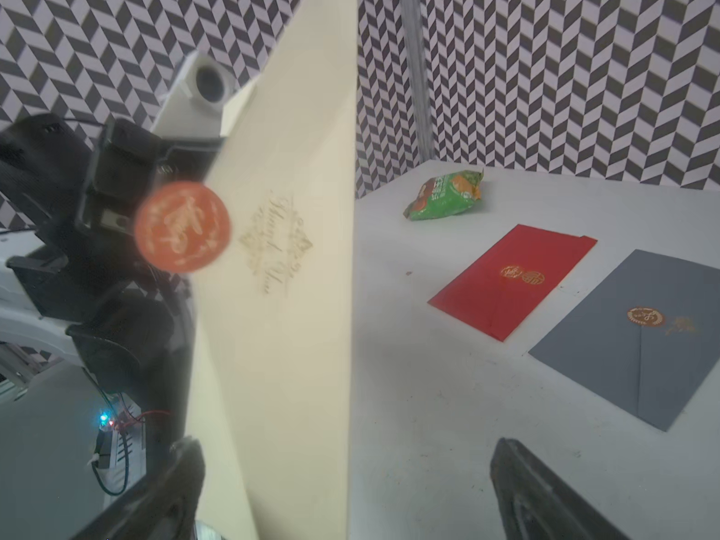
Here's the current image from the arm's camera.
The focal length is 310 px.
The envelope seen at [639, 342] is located 35.3 centimetres from the end effector's fingertips.
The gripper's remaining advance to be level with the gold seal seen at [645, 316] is 20.0 centimetres.
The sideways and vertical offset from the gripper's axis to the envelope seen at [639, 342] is 29.3 centimetres right and 9.3 centimetres down.
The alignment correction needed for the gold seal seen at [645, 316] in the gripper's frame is 31.7 centimetres right and 8.2 centimetres down.
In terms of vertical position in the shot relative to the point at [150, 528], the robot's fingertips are further up.
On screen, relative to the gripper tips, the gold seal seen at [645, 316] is higher.
